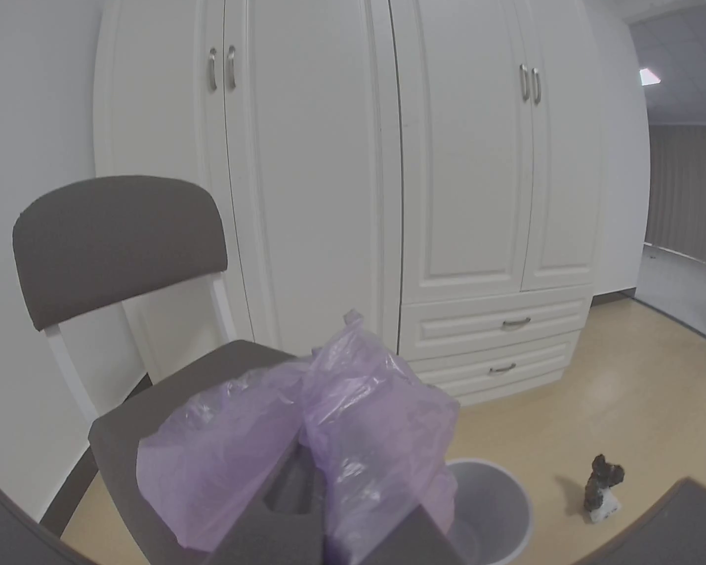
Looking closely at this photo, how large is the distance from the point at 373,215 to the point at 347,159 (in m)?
0.142

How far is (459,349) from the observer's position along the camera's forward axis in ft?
2.476

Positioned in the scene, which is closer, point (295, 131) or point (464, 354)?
point (295, 131)

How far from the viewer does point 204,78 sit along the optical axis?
17.00 inches

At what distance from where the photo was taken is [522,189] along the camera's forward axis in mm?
621

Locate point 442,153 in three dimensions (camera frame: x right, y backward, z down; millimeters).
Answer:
(220, -567, -310)

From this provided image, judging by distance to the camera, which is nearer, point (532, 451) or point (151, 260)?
point (151, 260)

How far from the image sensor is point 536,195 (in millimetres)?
632

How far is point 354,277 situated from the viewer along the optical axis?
638 mm

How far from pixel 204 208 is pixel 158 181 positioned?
0.349 feet

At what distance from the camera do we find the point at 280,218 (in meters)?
0.568

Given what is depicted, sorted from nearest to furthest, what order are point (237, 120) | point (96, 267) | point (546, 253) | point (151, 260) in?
point (96, 267) → point (151, 260) → point (237, 120) → point (546, 253)

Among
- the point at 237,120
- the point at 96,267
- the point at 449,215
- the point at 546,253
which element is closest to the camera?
the point at 96,267

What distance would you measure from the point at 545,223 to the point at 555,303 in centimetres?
28.9

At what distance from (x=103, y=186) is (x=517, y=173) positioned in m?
0.916

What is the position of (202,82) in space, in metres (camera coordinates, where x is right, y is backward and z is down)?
(-0.337, -0.435, -0.464)

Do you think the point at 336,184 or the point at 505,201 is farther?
the point at 505,201

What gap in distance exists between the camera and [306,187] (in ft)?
1.818

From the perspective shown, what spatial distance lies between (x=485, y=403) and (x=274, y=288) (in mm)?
871

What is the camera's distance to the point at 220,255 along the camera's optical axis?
49.2cm

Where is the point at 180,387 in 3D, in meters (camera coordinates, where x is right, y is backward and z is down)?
(-0.299, -0.368, 0.184)

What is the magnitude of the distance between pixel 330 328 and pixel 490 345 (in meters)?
0.522

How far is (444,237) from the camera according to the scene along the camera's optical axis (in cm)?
63.7
